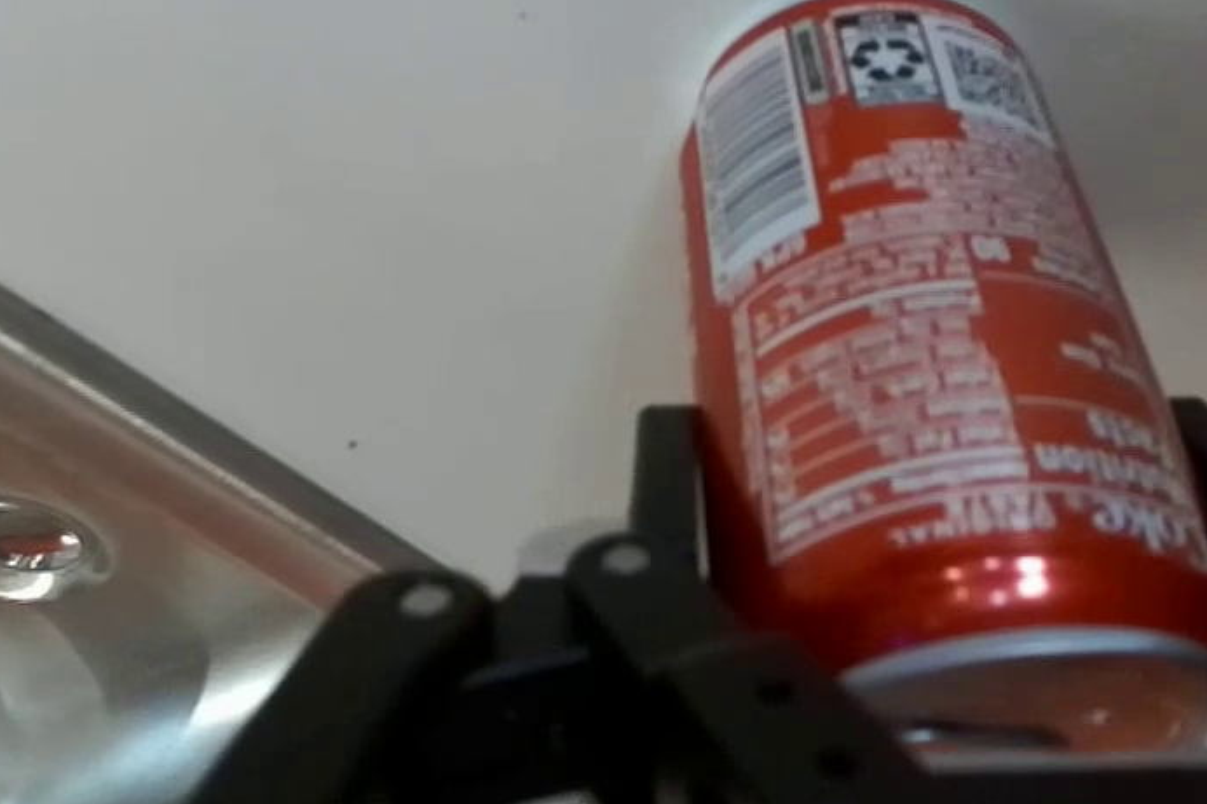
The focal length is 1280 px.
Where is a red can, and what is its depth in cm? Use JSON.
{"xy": [953, 497], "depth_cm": 12.2}
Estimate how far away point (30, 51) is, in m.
0.186
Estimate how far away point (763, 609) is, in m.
0.128
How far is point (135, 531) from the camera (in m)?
0.450
